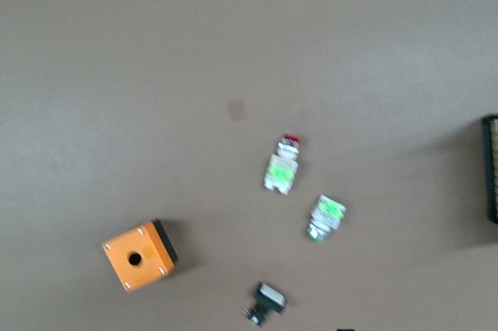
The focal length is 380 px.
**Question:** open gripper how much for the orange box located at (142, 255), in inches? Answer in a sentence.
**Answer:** For the orange box located at (142, 255), the width is 3.5 inches.

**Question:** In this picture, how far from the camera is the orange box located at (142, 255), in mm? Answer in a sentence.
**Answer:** The orange box located at (142, 255) has a depth from the camera of 547 millimeters.

